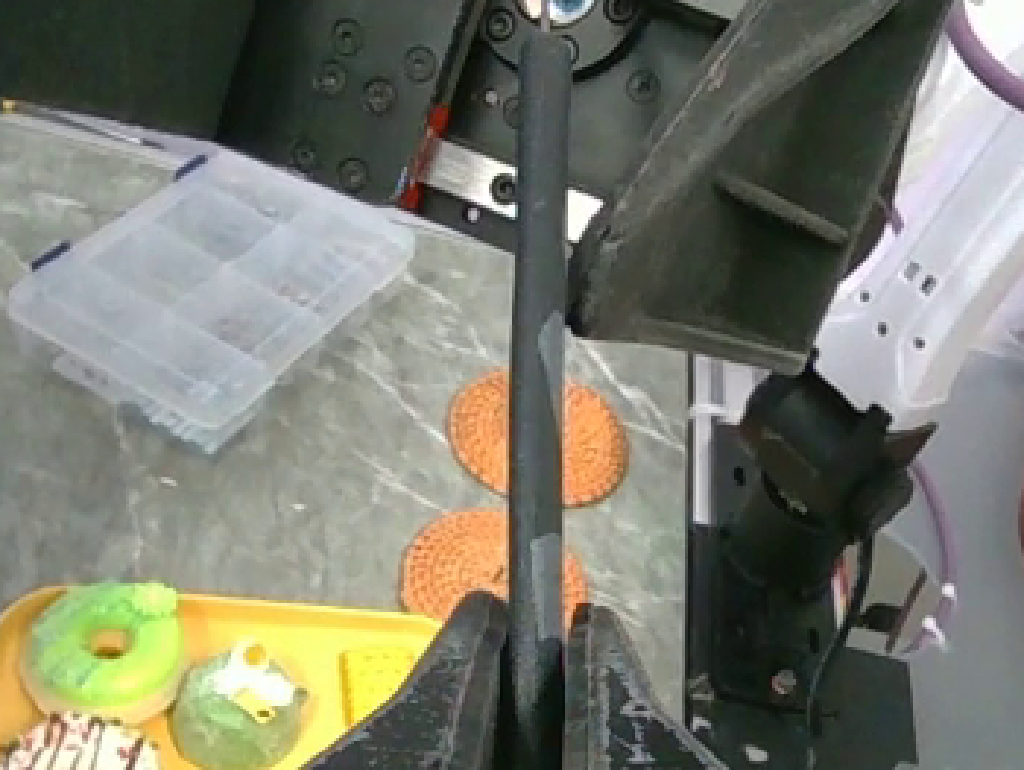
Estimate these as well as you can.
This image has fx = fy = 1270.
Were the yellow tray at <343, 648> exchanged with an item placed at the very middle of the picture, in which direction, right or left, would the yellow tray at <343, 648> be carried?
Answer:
right
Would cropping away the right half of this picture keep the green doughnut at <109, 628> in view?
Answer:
yes
